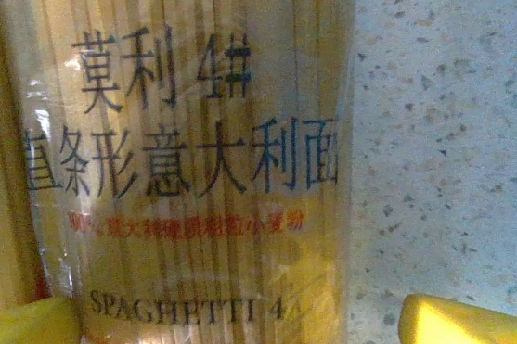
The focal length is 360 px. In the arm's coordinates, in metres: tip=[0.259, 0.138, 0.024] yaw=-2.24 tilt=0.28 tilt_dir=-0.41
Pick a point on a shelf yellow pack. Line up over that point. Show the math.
Shelf yellow pack: pixel (180, 81)
Where the gripper would land: (237, 314)
Gap right in the picture: about -0.008 m
Gap up in the picture: about 0.057 m
Picture right, in the arm's axes = (cos(yaw), sin(yaw)) = (cos(-2.24), sin(-2.24)) = (-0.620, -0.784)
Picture up, in the arm's axes = (-sin(yaw), cos(yaw)) = (0.784, -0.620)
Move = gap right * picture right + gap up * picture up = -0.008 * (-0.620, -0.784) + 0.057 * (0.784, -0.620) = (0.050, -0.029) m
Goal = tip + move = (0.259, 0.138) + (0.050, -0.029) = (0.309, 0.109) m
Distance to move = sqrt(0.050^2 + (-0.029)^2) = 0.058 m
Lined up before moving (within 0.02 m)? 0.058 >= 0.02, so no
